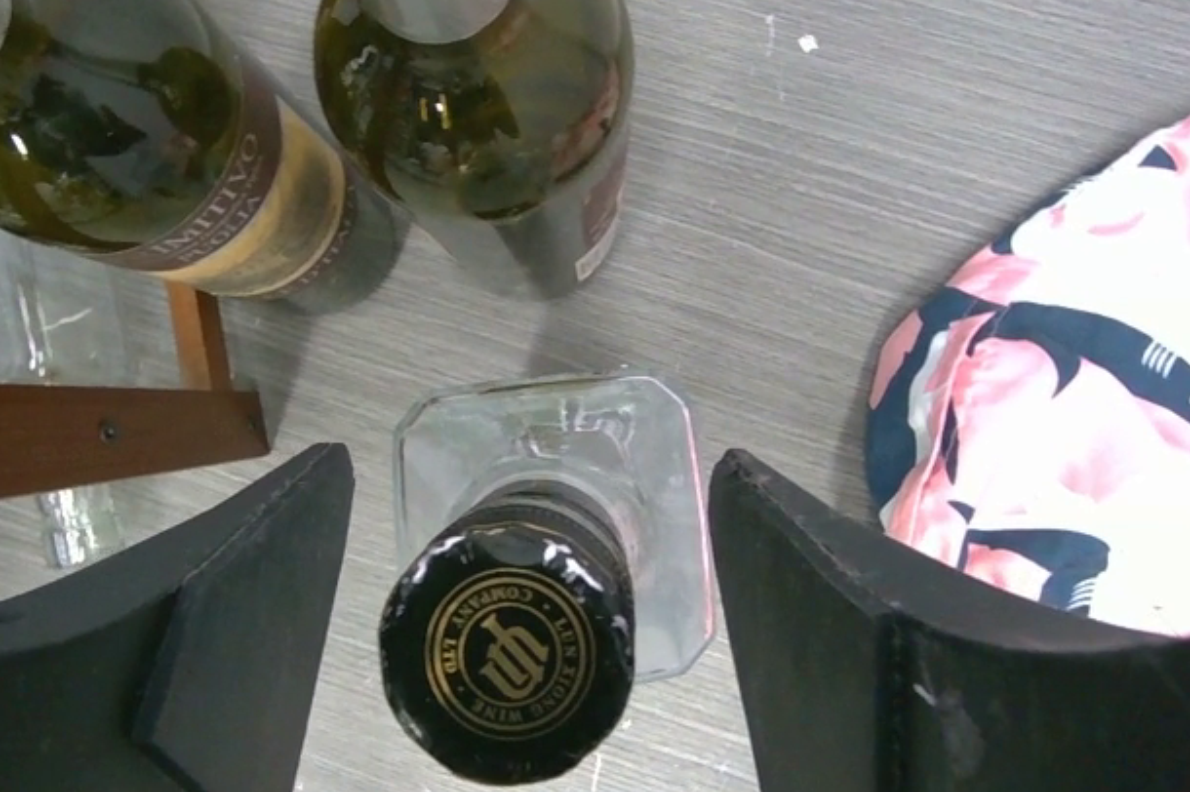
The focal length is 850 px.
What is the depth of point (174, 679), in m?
0.079
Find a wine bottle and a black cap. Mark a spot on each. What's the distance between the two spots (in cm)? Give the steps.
Wine bottle: at (110, 129), depth ≈ 18.0 cm
Black cap: at (506, 631), depth ≈ 9.0 cm
Difference in the image plane ≈ 11.8 cm
Depth difference = 18.0 − 9.0 = 9.0 cm
Straight-line distance = √(difference in the image plane² + depth difference²) = √(11.8² + 9.0²) = 14.8 cm
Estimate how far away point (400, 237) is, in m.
0.378
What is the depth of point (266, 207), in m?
0.237
